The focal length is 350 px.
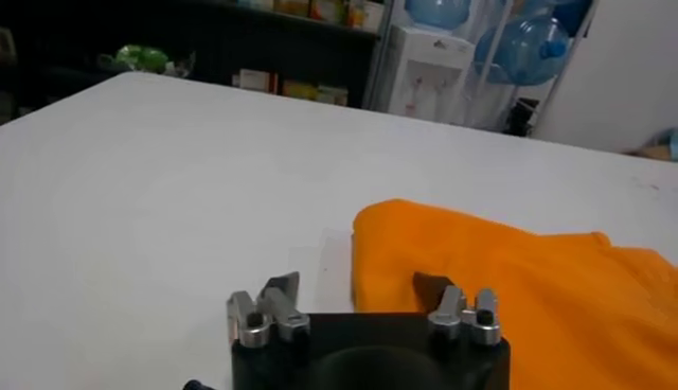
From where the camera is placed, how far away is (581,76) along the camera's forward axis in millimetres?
1831

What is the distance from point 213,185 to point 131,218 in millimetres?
78

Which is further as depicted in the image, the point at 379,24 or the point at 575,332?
the point at 379,24

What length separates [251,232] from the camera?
28.2 cm

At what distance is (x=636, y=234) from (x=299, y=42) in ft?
5.155

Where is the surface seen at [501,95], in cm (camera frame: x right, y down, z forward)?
(86.8, -55.9, 185.9)

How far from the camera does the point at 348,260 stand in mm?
276

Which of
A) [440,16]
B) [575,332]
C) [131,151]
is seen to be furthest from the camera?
[440,16]

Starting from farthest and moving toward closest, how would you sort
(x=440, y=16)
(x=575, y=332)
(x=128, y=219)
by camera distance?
1. (x=440, y=16)
2. (x=128, y=219)
3. (x=575, y=332)

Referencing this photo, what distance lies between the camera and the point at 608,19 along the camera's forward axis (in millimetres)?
1698

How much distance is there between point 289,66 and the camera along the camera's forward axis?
170.3cm

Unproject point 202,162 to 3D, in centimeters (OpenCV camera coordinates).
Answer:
(-14.2, -3.9, 36.3)

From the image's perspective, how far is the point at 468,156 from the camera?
52.1 centimetres

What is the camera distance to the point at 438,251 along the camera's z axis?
0.865ft

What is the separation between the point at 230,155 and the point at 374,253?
0.723 ft

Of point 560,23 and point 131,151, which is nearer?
point 131,151

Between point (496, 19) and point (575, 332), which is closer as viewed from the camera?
point (575, 332)

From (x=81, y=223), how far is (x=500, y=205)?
40.6 centimetres

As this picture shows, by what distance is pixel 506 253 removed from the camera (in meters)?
0.274

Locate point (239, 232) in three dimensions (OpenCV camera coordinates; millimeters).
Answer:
(-79, 26, 280)

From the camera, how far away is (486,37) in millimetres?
1559

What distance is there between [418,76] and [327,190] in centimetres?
122.6

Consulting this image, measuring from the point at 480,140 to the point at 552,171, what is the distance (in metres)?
0.121
